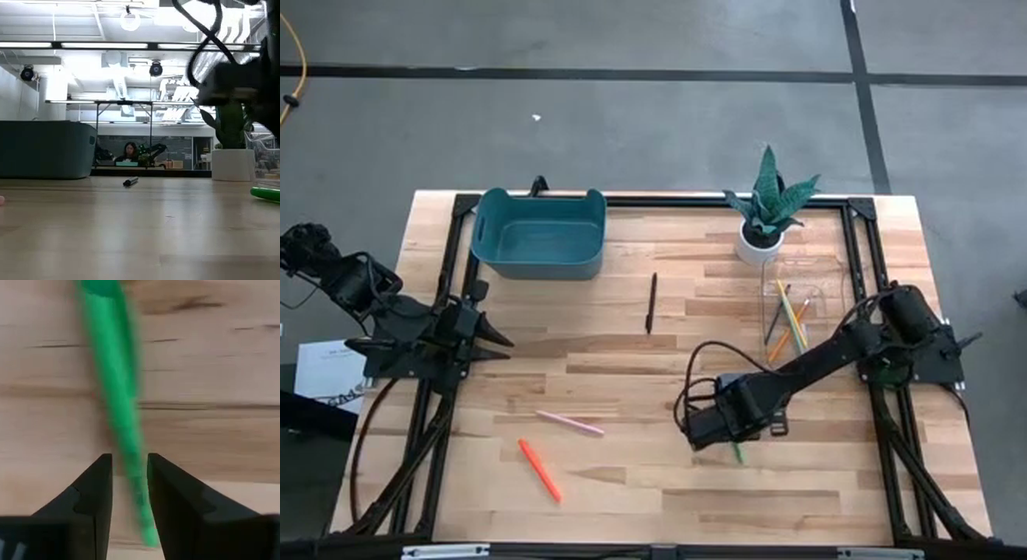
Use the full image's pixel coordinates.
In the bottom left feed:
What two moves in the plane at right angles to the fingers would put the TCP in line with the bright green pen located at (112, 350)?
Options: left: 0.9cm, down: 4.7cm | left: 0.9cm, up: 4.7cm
left: 0.9cm, up: 4.7cm
